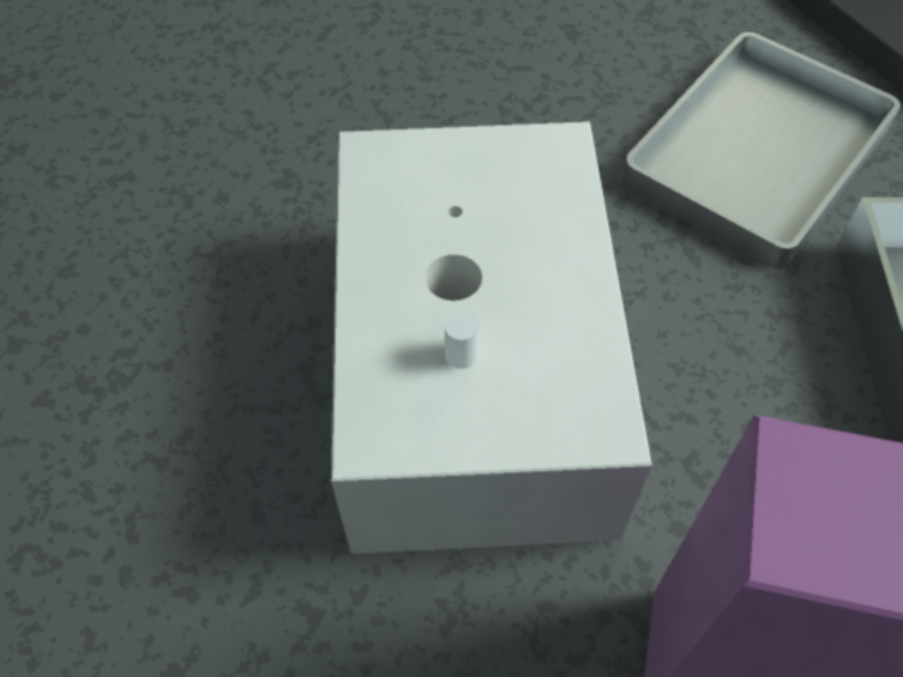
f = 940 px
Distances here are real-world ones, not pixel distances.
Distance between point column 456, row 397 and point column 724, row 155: 0.16 m
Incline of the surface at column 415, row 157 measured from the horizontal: 0°
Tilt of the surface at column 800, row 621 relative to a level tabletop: 90°
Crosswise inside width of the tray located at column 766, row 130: 0.06 m
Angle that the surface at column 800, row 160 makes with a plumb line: 90°
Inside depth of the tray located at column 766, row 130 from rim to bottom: 0.01 m
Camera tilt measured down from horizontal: 57°
